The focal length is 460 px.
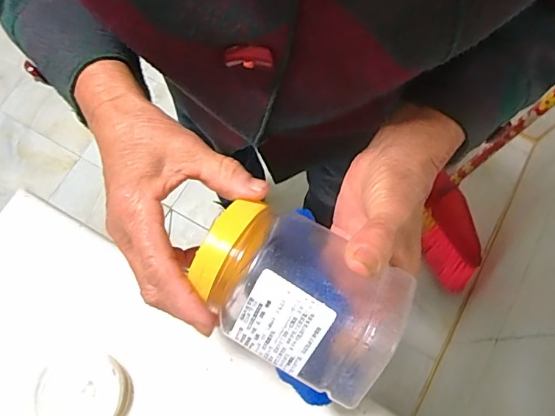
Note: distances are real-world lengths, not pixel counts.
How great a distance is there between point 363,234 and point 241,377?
16.6 cm

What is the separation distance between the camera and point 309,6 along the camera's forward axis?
0.765 ft

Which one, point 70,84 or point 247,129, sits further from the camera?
point 247,129

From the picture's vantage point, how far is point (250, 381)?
0.338 meters

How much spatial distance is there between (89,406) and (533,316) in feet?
2.252

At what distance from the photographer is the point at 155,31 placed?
9.71 inches

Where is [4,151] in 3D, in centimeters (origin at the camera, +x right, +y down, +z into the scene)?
(-72.4, -14.9, 119.5)

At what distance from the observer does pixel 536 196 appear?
988mm

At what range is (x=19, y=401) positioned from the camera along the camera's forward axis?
1.089 ft

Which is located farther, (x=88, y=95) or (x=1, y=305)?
(x=1, y=305)

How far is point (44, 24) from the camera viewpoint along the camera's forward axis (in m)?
0.280

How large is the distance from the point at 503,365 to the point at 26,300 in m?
0.692

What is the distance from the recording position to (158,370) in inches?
13.39

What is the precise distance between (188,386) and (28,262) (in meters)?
0.168

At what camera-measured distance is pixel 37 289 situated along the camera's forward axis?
1.190 ft

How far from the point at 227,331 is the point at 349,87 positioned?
0.516 ft

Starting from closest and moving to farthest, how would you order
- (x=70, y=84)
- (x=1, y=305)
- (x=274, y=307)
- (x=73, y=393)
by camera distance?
1. (x=274, y=307)
2. (x=70, y=84)
3. (x=73, y=393)
4. (x=1, y=305)

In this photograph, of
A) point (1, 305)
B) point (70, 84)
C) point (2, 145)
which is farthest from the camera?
point (2, 145)

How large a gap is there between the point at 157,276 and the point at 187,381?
0.146 meters

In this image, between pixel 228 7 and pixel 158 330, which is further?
pixel 158 330

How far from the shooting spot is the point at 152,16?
0.238m

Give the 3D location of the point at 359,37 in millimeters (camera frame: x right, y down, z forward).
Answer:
(43, -90, 243)

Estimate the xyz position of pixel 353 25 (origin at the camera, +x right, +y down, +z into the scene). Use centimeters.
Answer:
(3.9, -9.4, 23.8)
